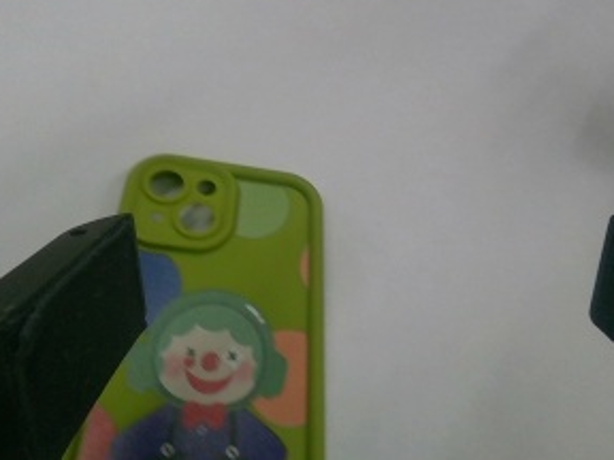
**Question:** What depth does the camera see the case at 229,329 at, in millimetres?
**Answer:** about 155 mm

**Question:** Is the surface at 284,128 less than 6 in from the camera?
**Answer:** no

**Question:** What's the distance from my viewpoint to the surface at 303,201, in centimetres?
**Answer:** about 18.8 cm

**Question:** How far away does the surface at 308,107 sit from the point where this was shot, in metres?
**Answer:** about 0.231 m

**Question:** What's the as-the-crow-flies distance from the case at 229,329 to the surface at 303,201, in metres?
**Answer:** about 0.061 m

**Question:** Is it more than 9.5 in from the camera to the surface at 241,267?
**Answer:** no

